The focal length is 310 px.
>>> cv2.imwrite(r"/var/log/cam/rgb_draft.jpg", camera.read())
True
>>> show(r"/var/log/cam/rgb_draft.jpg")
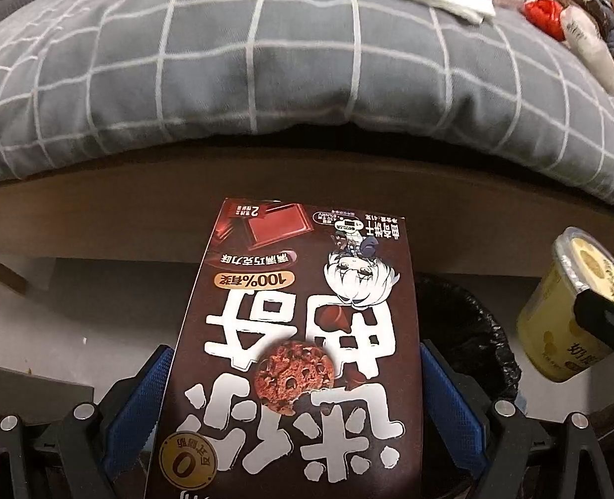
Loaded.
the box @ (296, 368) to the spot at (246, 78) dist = 12.8 centimeters
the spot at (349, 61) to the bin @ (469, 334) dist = 31.7 centimeters
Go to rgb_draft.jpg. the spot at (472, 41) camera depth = 12.5 centimeters
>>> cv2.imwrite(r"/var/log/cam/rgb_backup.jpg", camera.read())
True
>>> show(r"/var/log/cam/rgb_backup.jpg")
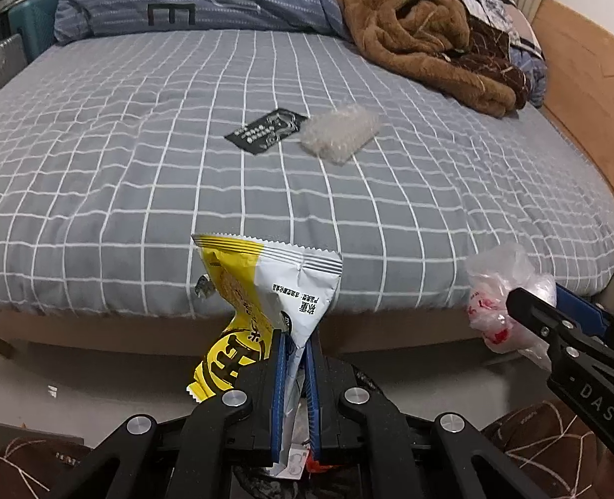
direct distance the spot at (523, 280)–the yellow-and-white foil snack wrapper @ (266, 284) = 16.2 centimeters
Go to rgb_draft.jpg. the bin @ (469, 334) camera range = 31.4 centimeters
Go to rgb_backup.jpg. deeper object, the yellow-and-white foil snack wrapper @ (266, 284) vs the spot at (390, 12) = the spot at (390, 12)
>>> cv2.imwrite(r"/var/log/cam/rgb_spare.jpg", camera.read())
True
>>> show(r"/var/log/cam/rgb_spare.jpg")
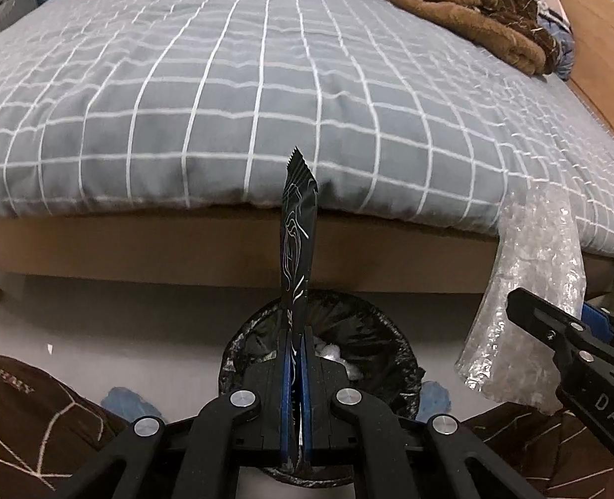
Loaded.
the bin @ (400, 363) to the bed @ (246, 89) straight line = 39.6 centimeters
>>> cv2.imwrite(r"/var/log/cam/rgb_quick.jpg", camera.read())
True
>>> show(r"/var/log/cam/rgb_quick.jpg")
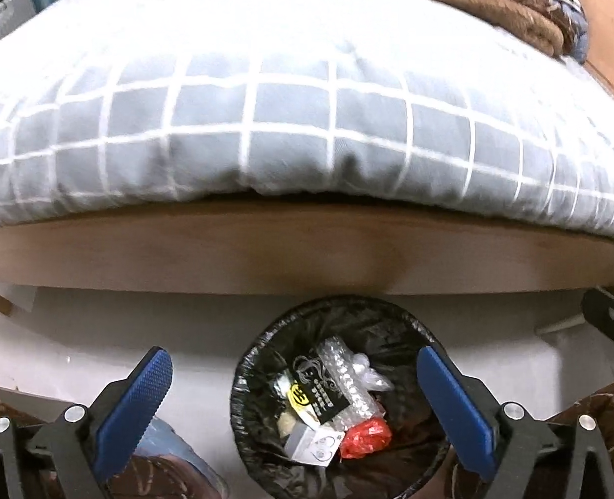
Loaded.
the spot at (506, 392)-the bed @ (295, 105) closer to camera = the bed @ (295, 105)
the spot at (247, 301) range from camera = 62.4 centimeters
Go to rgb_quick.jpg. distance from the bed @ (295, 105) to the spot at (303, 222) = 10.3 centimeters
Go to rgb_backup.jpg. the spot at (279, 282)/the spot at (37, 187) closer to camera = the spot at (279, 282)
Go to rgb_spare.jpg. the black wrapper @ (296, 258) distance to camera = 13.2 centimeters
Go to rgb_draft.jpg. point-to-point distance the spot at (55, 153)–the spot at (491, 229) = 38.3 centimeters
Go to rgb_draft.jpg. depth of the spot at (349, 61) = 12.4 centimeters
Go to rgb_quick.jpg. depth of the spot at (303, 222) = 24.7 centimeters
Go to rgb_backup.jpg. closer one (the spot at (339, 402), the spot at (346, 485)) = the spot at (339, 402)
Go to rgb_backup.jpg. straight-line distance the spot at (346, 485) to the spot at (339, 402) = 51.0 centimeters
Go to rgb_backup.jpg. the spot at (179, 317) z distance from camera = 28.8 centimeters
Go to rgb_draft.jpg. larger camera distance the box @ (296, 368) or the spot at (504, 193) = the spot at (504, 193)
